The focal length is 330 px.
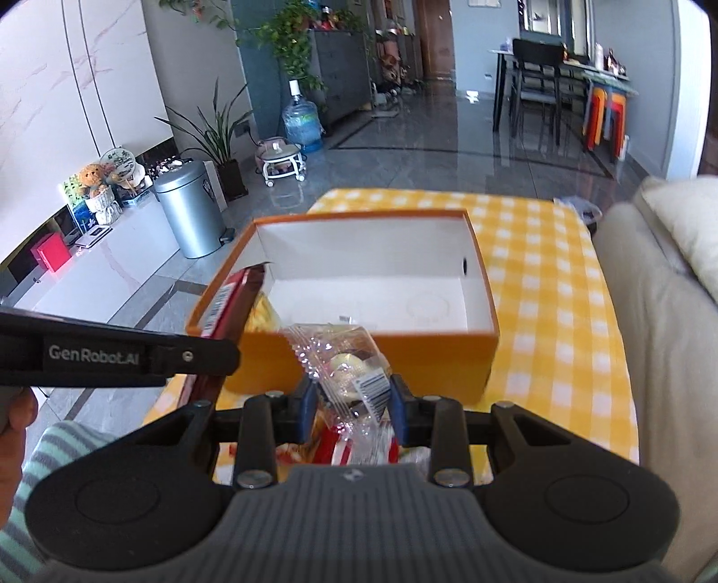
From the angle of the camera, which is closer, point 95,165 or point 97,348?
point 97,348

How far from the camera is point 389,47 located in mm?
3808

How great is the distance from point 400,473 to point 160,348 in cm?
8.8

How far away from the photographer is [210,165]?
1.58 meters

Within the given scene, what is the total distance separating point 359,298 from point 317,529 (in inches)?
16.66

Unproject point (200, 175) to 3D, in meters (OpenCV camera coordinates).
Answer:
(-0.643, -0.531, 1.230)

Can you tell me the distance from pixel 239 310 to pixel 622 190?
7.700 feet

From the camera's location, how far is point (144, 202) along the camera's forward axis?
4.203 ft

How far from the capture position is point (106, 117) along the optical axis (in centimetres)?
110.0

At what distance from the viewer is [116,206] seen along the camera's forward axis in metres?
1.20

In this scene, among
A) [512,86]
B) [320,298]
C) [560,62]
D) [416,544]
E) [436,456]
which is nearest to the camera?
[416,544]

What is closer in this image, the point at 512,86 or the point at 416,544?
the point at 416,544

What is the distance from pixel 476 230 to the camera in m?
0.56

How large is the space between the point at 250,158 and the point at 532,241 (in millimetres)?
2166

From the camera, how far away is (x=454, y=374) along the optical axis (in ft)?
0.95

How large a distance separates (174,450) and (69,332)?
0.158ft

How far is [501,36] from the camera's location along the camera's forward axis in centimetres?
292.1

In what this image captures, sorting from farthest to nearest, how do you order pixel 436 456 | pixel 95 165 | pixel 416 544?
pixel 95 165 → pixel 436 456 → pixel 416 544

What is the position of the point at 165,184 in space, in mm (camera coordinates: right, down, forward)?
(-775, -485, 1164)

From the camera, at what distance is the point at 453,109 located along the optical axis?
3082 millimetres

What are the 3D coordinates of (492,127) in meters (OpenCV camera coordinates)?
(1.206, -1.538, 2.482)

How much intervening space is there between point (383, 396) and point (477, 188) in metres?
1.75

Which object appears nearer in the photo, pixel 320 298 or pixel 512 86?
pixel 320 298
